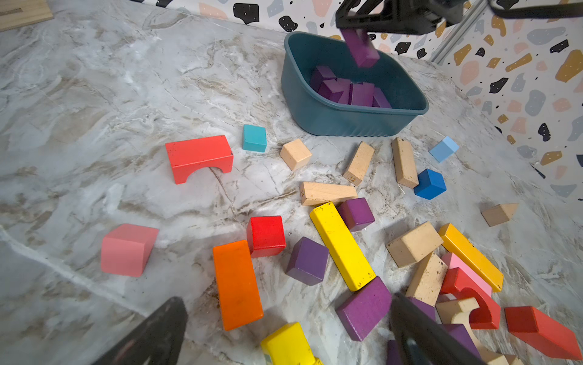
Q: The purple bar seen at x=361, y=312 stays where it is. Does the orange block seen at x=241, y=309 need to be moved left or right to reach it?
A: right
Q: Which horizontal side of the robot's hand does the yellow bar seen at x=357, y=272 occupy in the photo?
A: right
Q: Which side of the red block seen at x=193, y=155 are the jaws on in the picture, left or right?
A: right
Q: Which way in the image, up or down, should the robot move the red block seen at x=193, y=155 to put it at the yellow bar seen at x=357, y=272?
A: down
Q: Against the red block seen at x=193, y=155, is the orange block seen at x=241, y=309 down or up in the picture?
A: down
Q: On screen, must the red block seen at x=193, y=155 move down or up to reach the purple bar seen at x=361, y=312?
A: down
